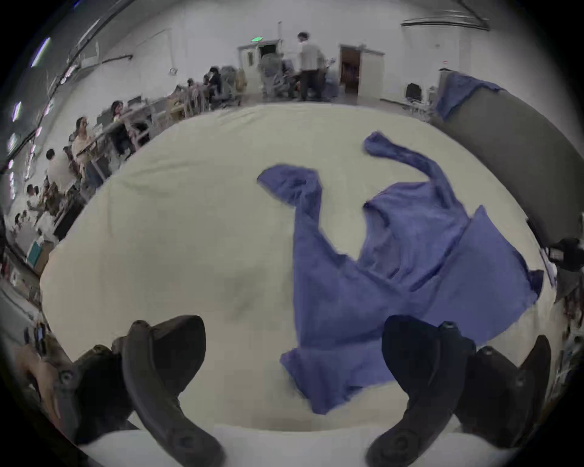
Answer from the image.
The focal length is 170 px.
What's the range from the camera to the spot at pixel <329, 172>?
Around 13 inches.
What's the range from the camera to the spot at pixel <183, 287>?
Around 8 inches.
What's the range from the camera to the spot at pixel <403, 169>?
Around 14 inches.
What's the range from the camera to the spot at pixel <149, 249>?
Around 9 inches.
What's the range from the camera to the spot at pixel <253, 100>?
Around 150 inches.
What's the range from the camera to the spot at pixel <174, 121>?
Around 134 inches.
